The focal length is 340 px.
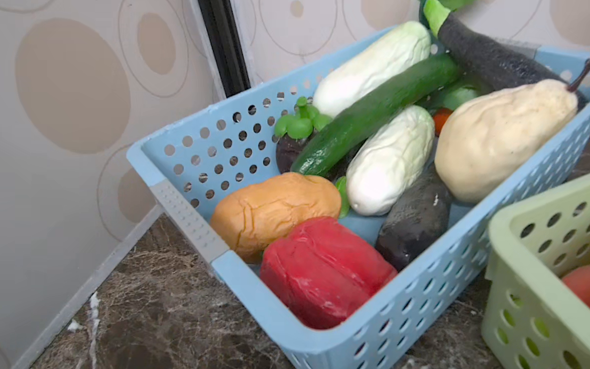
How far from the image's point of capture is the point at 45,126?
0.970ft

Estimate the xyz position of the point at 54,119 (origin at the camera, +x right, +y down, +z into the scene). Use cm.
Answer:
(-20.1, -4.9, 30.3)

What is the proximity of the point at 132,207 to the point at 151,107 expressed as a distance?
0.352ft

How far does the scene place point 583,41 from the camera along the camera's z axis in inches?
14.18

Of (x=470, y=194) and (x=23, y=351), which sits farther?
(x=23, y=351)

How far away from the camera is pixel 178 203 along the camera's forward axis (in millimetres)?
180

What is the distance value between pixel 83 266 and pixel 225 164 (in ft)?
0.558

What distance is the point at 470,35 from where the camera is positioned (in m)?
0.285

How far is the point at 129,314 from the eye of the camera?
23.9 cm

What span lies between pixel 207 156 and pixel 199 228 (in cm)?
13.0

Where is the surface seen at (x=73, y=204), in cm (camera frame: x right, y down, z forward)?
(-19.9, 1.9, 31.7)

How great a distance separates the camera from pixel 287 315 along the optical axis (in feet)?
0.374

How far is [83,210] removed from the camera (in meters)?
0.326

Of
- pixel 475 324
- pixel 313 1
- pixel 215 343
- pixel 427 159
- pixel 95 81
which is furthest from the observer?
pixel 313 1

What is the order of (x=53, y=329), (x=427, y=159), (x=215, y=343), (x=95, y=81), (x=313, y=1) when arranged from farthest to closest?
(x=313, y=1) → (x=95, y=81) → (x=53, y=329) → (x=427, y=159) → (x=215, y=343)

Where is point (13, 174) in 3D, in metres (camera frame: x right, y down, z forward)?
(-0.215, -0.005, 0.275)

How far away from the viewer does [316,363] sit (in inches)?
4.68

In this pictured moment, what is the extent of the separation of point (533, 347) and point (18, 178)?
13.94 inches

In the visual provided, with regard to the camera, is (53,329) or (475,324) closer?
(475,324)

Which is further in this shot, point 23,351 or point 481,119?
point 23,351

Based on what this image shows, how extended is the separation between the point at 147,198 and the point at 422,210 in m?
0.313

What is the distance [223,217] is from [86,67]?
0.220 meters

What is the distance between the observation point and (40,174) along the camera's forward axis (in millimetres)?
293
